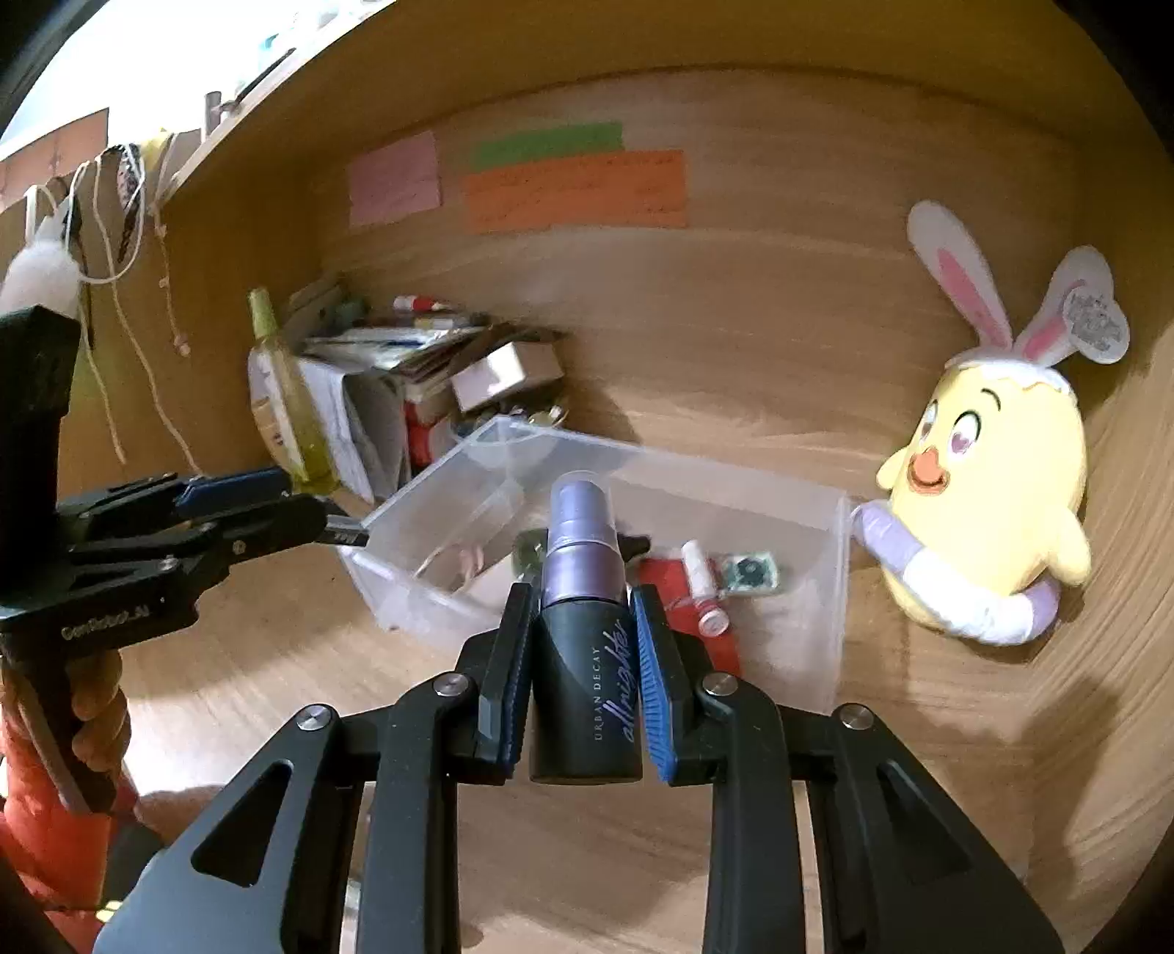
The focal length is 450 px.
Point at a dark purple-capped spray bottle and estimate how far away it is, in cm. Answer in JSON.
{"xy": [585, 630], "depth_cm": 10.0}
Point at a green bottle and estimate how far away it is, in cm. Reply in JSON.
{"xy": [283, 412], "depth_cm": 35.9}
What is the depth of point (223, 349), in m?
0.39
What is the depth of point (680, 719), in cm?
7.1
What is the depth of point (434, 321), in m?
0.39
